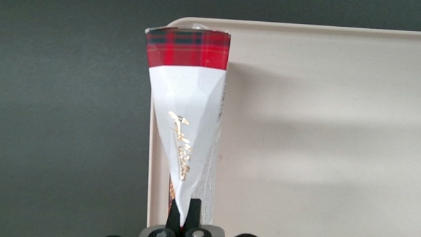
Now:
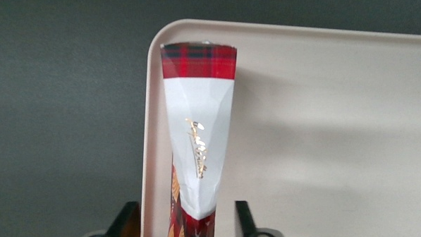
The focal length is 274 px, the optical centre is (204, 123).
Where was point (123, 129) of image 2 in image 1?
[130, 120]
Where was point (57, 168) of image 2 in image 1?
[69, 157]
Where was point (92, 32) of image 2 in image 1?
[100, 30]
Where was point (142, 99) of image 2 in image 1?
[148, 93]
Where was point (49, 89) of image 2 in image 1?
[60, 83]
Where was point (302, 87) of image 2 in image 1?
[297, 80]
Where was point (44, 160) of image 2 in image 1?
[56, 150]
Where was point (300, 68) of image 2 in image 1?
[295, 63]
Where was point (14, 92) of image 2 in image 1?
[27, 87]
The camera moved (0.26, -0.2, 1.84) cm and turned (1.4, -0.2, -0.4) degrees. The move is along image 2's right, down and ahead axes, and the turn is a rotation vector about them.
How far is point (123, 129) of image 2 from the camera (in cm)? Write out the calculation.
Match in image 1: (130, 120)
Lens distortion: small
With the camera's turn undone = (130, 120) rotated by (-1.4, 0.2, 0.4) degrees = (131, 126)
Disparity in x = 131 - 123 = 8 px, too small to triangulate
Depth by eye ≈ 25.5 cm
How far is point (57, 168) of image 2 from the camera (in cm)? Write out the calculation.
Match in image 1: (69, 157)
Lens distortion: small
With the camera's turn undone = (69, 157) rotated by (-1.4, 0.2, 0.4) degrees = (69, 163)
Disparity in x = 69 - 57 = 12 px
Pixels from centre = 69 - 204 = -135 px
Depth = (focal length · move right - pixels from centre · move ahead) / disparity = (274 · 0.26 - (-135) · 1.84) / 12 = (71.24 - (-248.4)) / 12 = 319.64 / 12 = 26.6 cm
